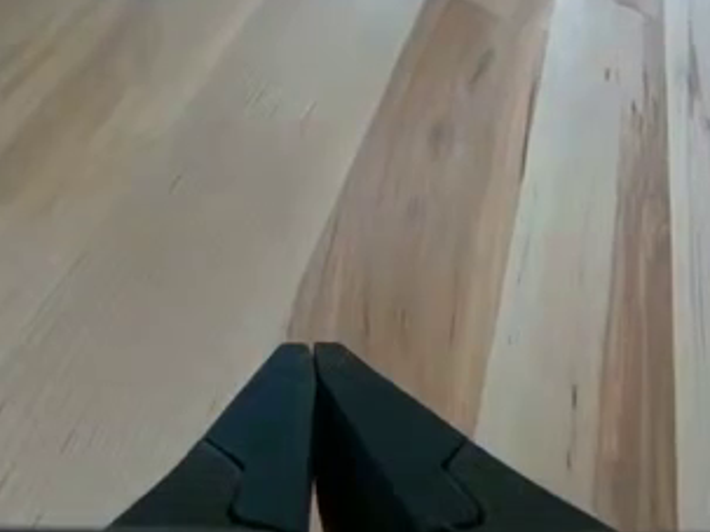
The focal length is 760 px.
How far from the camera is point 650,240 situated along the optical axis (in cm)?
22.0

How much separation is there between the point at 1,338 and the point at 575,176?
6.42 inches

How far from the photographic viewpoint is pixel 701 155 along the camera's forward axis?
10.20 inches

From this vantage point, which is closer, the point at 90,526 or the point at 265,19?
the point at 90,526

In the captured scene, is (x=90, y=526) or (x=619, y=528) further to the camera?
(x=619, y=528)

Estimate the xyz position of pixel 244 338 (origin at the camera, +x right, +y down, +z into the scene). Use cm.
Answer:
(-2.2, 1.4, 15.0)

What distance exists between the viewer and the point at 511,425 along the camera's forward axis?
16.2 cm

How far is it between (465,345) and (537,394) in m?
0.018

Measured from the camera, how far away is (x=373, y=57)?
0.750 ft

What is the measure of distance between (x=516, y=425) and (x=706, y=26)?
23.5 centimetres

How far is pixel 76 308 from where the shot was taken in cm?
14.0

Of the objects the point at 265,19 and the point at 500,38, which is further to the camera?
the point at 500,38

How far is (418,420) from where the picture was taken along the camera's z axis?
8.1 centimetres

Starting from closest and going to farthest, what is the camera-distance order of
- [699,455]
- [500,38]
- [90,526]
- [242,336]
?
1. [90,526]
2. [242,336]
3. [699,455]
4. [500,38]

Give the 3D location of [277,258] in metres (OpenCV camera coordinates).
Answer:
(-0.017, -0.002, 0.166)

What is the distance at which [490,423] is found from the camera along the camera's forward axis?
16.0 cm

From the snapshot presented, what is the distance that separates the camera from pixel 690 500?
168 millimetres

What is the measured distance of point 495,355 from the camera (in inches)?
6.78

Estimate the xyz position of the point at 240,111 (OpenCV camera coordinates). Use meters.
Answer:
(-0.030, -0.040, 0.192)

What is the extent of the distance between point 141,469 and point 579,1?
0.832 ft

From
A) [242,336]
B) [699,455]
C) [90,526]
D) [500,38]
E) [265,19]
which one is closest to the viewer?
[90,526]

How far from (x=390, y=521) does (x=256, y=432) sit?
0.050 feet
